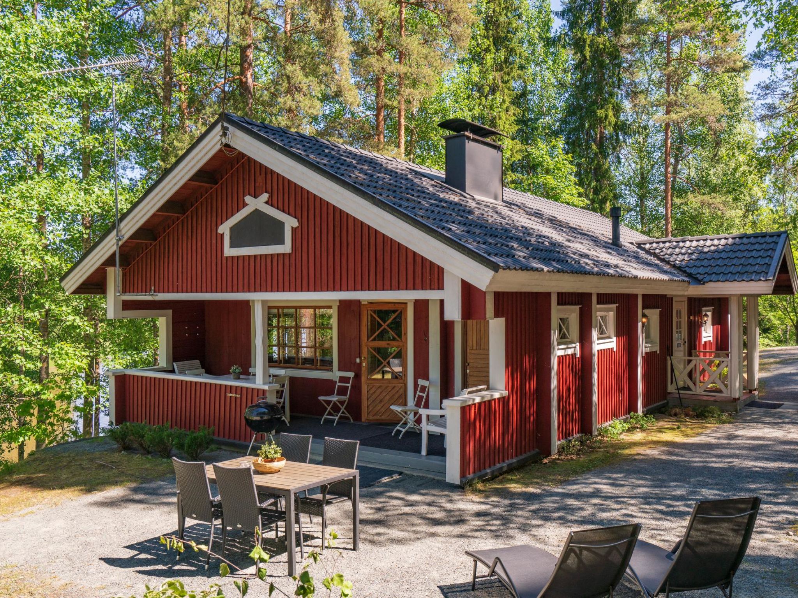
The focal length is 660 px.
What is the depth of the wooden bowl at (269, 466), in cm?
599.6
